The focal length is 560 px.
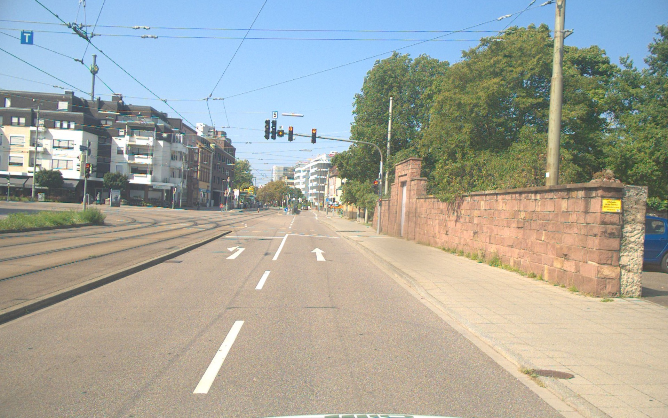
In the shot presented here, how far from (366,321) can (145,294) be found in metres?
4.20

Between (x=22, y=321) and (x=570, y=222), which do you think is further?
(x=570, y=222)

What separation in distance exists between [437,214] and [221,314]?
15244 millimetres

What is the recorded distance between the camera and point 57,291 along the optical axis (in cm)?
918

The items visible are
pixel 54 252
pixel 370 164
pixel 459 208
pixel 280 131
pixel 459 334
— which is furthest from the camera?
pixel 370 164

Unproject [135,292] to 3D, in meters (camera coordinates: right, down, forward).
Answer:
(-3.58, 1.46, 9.88)

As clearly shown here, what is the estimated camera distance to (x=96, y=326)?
7020mm

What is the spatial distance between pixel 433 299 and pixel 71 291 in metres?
6.06

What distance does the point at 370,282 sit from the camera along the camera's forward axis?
1169 centimetres

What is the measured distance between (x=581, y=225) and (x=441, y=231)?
10.7 metres

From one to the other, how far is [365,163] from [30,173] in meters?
56.5

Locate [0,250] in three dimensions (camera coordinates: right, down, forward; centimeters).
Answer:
(-886, 113, 1469)

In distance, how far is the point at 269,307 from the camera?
876cm

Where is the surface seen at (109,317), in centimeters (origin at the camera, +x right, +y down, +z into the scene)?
(-313, 145, 765)

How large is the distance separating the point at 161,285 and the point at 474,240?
9780 mm

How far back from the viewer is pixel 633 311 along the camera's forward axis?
873 cm

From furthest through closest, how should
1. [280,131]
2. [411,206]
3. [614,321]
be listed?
[280,131] → [411,206] → [614,321]

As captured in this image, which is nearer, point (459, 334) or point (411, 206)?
point (459, 334)

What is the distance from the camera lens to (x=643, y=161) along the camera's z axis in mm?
29683

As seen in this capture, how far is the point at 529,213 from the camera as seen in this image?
12999 mm

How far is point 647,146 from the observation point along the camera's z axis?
29648 millimetres

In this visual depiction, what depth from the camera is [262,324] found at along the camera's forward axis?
7.31 metres

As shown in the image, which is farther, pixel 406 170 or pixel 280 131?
pixel 280 131
